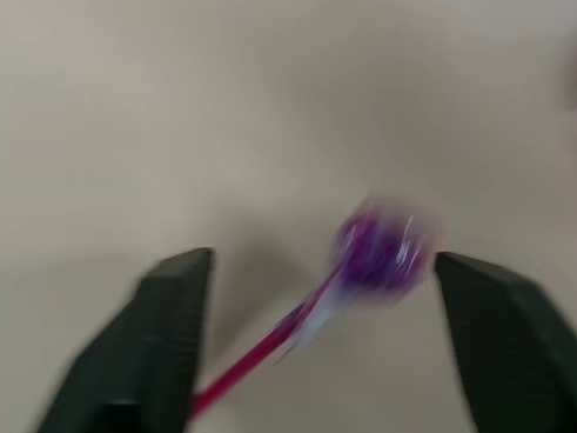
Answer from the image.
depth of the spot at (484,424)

~77 mm

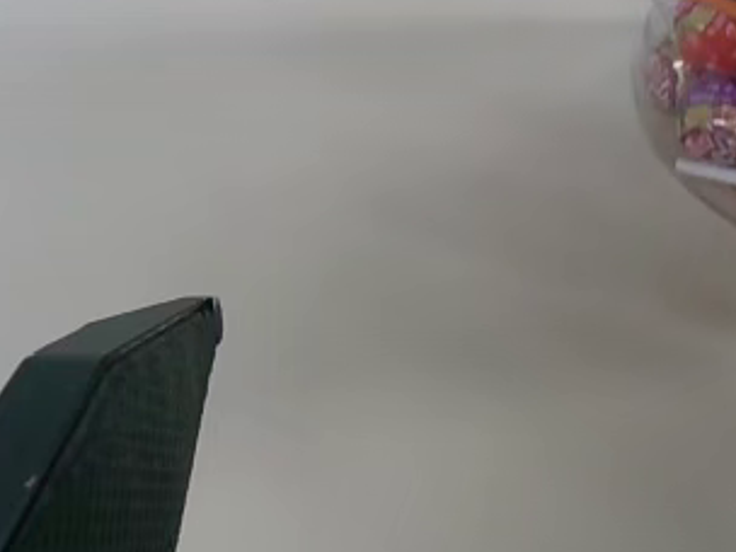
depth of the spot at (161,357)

~86 mm

